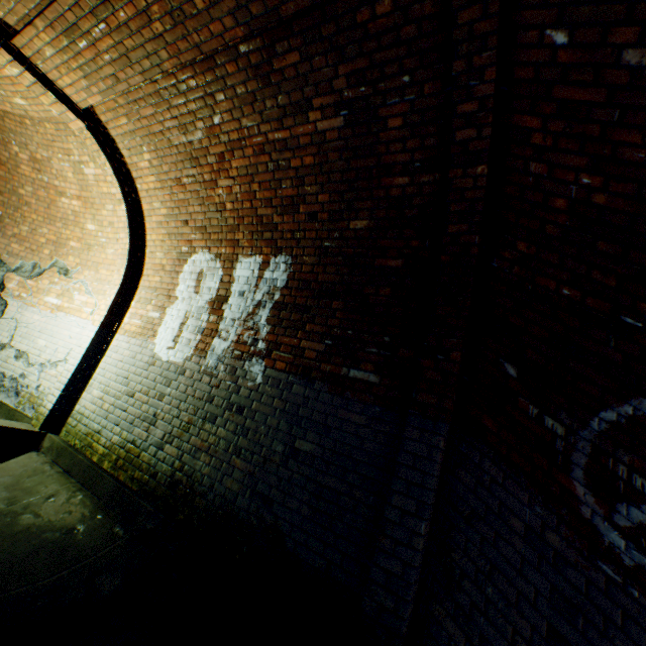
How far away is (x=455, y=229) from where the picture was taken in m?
2.59

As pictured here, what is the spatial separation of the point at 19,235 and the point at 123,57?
480 centimetres

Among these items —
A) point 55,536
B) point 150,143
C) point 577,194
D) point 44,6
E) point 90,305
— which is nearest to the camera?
point 577,194

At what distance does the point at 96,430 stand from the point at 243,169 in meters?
3.82

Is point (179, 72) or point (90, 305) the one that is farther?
point (90, 305)

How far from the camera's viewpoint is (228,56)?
309cm

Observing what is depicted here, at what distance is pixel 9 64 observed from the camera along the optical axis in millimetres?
3812

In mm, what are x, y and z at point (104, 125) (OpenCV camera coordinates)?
(-3076, -2778, 4547)

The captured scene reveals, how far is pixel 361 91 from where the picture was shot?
9.13 feet

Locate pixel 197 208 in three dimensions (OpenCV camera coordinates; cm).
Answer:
(-173, -158, 445)

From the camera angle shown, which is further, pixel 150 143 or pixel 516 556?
pixel 150 143

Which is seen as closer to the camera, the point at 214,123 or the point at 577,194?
the point at 577,194

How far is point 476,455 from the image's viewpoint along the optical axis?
2.32m

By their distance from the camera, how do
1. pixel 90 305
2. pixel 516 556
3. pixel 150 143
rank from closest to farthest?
pixel 516 556 < pixel 150 143 < pixel 90 305

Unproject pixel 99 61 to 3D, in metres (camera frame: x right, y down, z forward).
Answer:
(-2.44, -2.85, 3.52)

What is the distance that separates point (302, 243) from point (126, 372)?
10.0ft

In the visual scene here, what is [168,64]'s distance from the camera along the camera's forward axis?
129 inches

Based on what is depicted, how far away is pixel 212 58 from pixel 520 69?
108 inches

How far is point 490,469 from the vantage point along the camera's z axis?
225cm

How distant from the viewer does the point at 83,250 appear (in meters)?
5.96

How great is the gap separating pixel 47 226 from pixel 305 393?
6.36 meters

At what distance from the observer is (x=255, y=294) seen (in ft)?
12.8

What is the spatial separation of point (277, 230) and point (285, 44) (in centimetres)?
168
